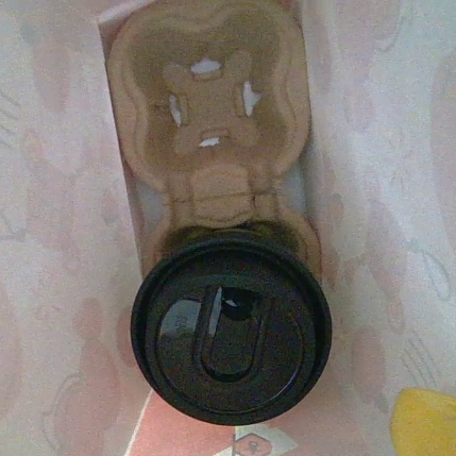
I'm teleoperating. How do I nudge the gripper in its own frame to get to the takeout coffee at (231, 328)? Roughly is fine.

right: 0.02 m, then down: 0.03 m, then forward: 0.07 m

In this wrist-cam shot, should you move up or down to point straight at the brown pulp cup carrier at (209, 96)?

up

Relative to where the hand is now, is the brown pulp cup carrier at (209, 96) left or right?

right

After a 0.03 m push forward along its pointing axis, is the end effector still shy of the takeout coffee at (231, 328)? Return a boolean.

true

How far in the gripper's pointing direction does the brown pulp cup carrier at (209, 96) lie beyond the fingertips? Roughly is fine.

0.22 m

